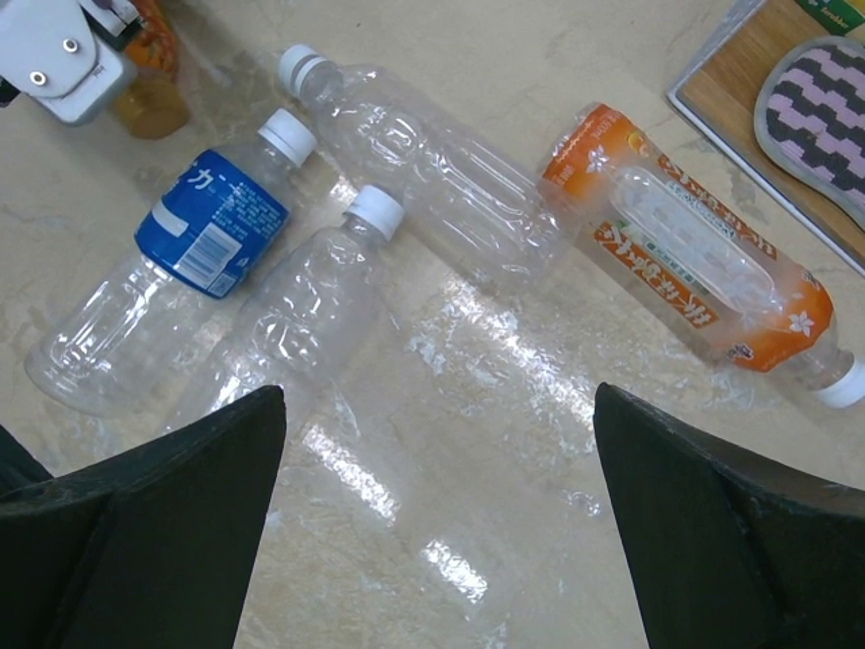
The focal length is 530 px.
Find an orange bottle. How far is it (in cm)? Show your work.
Position in the image: (758, 307)
Edge pixels: (675, 310), (747, 226)
Apparent span = √((747 - 675)² + (310 - 226)²) = 111 px
Physical span ≈ 5.9 cm
Depth = focal length · physical span / apparent span = 530 · 5.9 / 111 = 28.2 cm
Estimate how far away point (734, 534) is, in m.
0.08
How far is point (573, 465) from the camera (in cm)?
33.8
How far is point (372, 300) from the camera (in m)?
0.32
